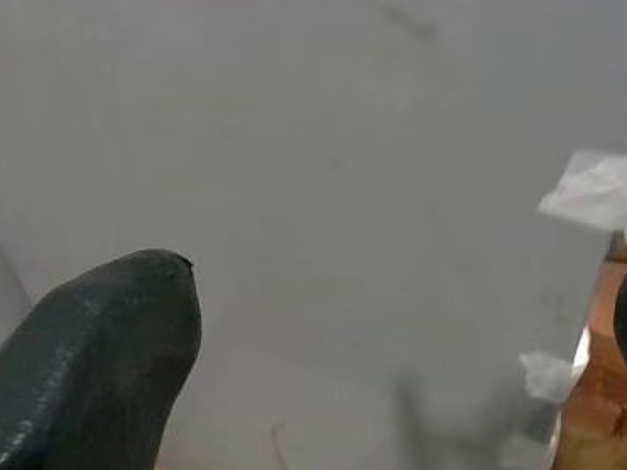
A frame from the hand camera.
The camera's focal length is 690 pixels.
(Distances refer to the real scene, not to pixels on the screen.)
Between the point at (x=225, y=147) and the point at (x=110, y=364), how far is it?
27.8 centimetres

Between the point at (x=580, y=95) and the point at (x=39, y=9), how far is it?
25.0 centimetres

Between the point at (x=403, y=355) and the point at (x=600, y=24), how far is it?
22.7 centimetres

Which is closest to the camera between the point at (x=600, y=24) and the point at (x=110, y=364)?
the point at (x=110, y=364)

